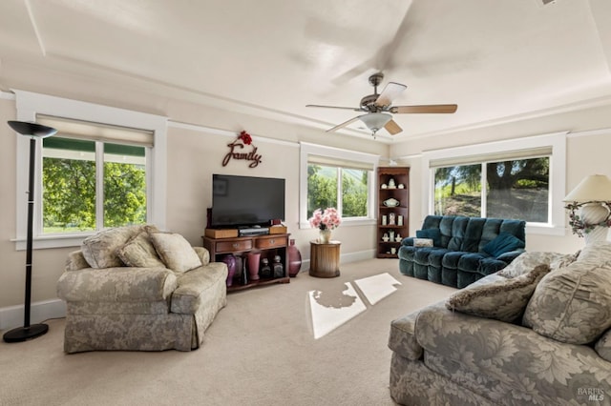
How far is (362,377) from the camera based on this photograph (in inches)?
74.9

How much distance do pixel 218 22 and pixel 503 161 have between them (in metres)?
4.69

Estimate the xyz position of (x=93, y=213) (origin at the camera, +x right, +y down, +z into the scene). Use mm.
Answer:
(-2367, 122, 3084)

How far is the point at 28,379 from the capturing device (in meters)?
1.84

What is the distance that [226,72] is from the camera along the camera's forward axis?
292 centimetres

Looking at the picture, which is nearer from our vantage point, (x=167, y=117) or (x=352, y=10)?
(x=352, y=10)

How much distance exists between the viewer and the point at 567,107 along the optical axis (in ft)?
12.3

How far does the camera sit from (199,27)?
2.16 metres

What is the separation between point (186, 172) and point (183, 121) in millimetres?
651

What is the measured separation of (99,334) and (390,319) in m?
2.59

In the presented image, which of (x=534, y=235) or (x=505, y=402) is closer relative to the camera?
(x=505, y=402)

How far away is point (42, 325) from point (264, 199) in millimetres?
2600

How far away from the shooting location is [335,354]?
7.20 ft

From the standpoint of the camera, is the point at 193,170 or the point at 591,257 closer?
the point at 591,257

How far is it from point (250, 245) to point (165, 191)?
4.10 ft

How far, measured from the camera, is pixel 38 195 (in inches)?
109

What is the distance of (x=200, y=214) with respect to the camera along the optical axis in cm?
373

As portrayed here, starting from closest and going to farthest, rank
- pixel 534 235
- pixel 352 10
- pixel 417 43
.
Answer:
pixel 352 10 < pixel 417 43 < pixel 534 235

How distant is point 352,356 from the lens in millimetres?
2156

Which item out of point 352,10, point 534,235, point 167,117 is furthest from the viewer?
point 534,235

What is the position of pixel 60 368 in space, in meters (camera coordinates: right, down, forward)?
(-1.74, 1.18, 1.96)

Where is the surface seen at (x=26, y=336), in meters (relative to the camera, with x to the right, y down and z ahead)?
(-2.37, 1.14, 2.35)

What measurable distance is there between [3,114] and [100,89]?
0.85 metres
